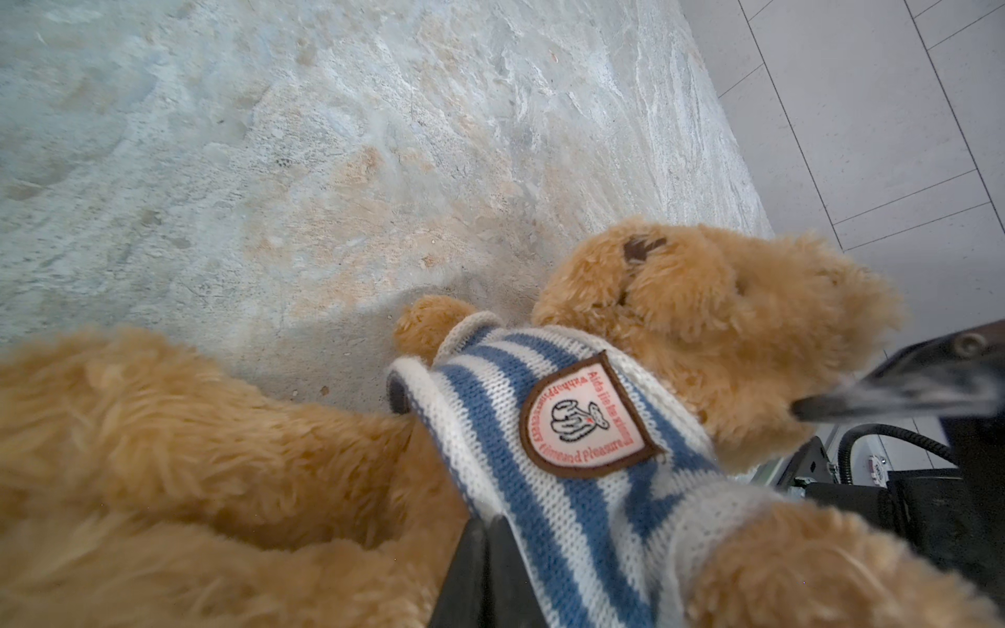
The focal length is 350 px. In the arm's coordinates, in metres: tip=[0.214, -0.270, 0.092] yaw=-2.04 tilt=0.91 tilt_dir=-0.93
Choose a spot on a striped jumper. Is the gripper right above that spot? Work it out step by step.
Striped jumper: at (570, 490)
Going straight down, the gripper lands at: (390, 503)
Error right in the image ≈ 0.020 m
Error up in the image ≈ 0.011 m
Image right, in the arm's axes = (cos(yaw), sin(yaw)) = (cos(-2.04), sin(-2.04)) = (-0.452, -0.892)
Image up, in the arm's axes = (-sin(yaw), cos(yaw)) = (0.892, -0.452)
Move = error right × image right + error up × image up = 0.020 × (-0.452, -0.892) + 0.011 × (0.892, -0.452) = (0.001, -0.023) m
Goal = tip + move = (0.214, -0.270) + (0.001, -0.023) = (0.215, -0.293) m
Distance to move = √(0.001² + (-0.023)²) = 0.023 m
Lined up (within 0.02 m)? 0.023 ≥ 0.02, so no
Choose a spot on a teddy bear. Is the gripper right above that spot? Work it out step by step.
Teddy bear: at (707, 303)
Going straight down, the gripper lands at: (390, 503)
Error right in the image ≈ 0.060 m
Error up in the image ≈ 0.062 m
Image right, in the arm's axes = (cos(yaw), sin(yaw)) = (cos(-2.04), sin(-2.04)) = (-0.452, -0.892)
Image up, in the arm's axes = (-sin(yaw), cos(yaw)) = (0.892, -0.452)
Move = error right × image right + error up × image up = 0.060 × (-0.452, -0.892) + 0.062 × (0.892, -0.452) = (0.028, -0.082) m
Goal = tip + move = (0.214, -0.270) + (0.028, -0.082) = (0.242, -0.352) m
Distance to move = √(0.028² + (-0.082)²) = 0.087 m
Lined up (within 0.02 m)? 0.087 ≥ 0.02, so no
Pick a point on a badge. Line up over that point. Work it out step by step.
Badge: at (586, 418)
Going straight down, the gripper lands at: (390, 503)
Error right in the image ≈ 0.028 m
Error up in the image ≈ 0.030 m
Image right, in the arm's axes = (cos(yaw), sin(yaw)) = (cos(-2.04), sin(-2.04)) = (-0.452, -0.892)
Image up, in the arm's axes = (-sin(yaw), cos(yaw)) = (0.892, -0.452)
Move = error right × image right + error up × image up = 0.028 × (-0.452, -0.892) + 0.030 × (0.892, -0.452) = (0.014, -0.039) m
Goal = tip + move = (0.214, -0.270) + (0.014, -0.039) = (0.228, -0.309) m
Distance to move = √(0.014² + (-0.039)²) = 0.041 m
Lined up before the move (within 0.02 m)? 0.041 ≥ 0.02, so no
